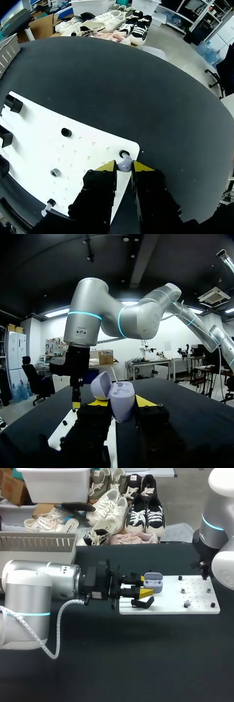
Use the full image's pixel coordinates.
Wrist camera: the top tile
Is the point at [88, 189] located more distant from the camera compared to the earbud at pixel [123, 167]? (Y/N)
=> N.
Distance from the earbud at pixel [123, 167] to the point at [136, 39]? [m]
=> 0.654 metres.
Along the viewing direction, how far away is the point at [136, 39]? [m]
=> 0.481 metres.
